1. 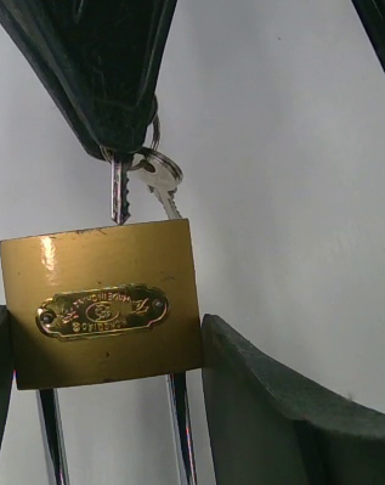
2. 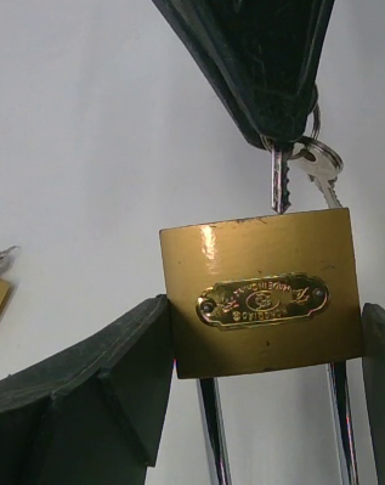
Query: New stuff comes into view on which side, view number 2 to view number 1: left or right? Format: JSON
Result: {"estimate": "right"}
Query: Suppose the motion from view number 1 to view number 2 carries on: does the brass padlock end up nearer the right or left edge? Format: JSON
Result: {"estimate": "right"}
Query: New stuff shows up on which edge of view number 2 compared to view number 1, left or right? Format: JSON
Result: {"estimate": "left"}
